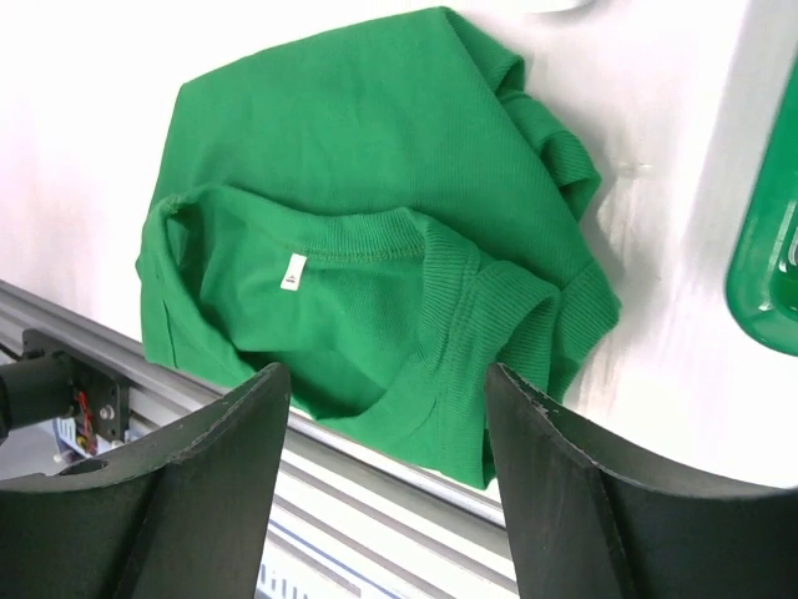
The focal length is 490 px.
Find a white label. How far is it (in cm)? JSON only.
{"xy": [292, 280], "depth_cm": 24.1}
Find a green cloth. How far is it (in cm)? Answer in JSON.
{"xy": [383, 150], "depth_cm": 22.7}
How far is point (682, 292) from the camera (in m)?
0.197
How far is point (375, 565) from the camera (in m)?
0.309
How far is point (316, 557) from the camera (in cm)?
33.7
